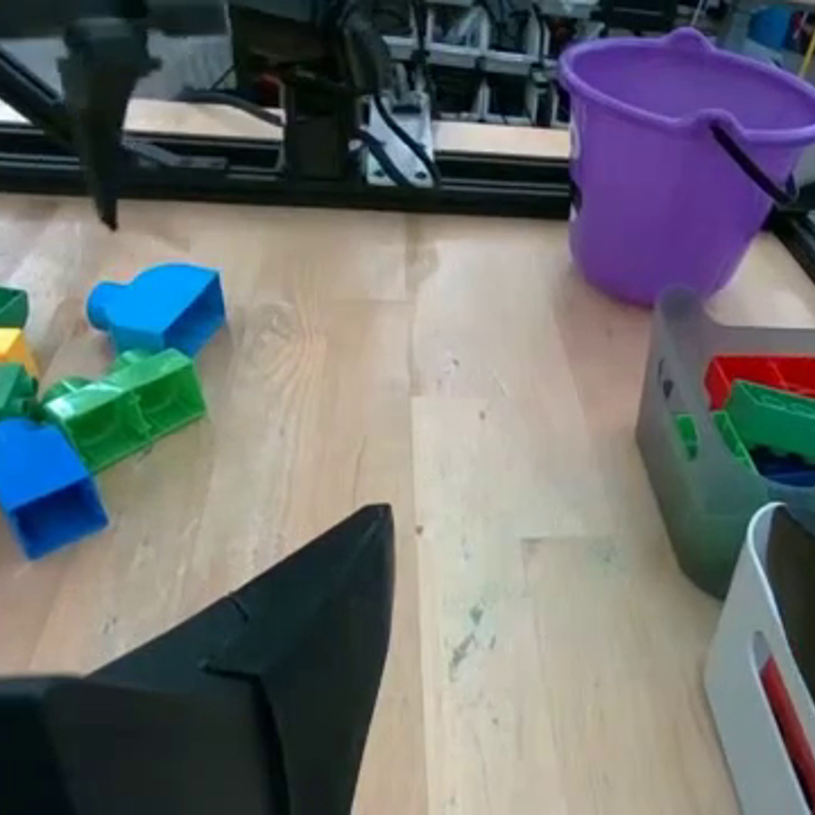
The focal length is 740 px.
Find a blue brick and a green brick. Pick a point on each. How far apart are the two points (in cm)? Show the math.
Blue brick: pixel (32, 472), depth ≈ 28.4 cm
Green brick: pixel (798, 426), depth ≈ 33.3 cm
Offset in the image plane ≈ 31.5 cm
Depth offset = 33.3 - 28.4 = 4.9 cm
Straight-line distance = √(offset in the image plane² + depth offset²) = √(31.5² + 4.9²) = 31.9 cm
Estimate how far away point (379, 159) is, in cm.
54.1
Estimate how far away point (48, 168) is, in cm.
49.4
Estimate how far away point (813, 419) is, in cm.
33.2
